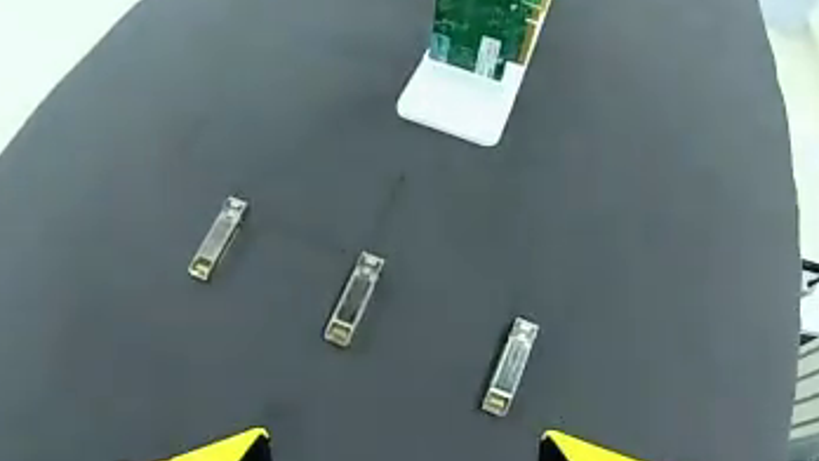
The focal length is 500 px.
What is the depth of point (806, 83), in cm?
172.0
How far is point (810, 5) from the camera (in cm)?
163.3
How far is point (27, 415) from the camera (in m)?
0.234
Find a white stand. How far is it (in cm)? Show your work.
Location: (448, 99)
Endpoints: (415, 74), (510, 108)
Size in the image = √((510 − 415)² + (108 − 74)²) = 101 px
Actual size ≈ 7.9 cm
Depth = focal length × actual size / size in the image = 500 × 7.9 / 101 = 39.1 cm
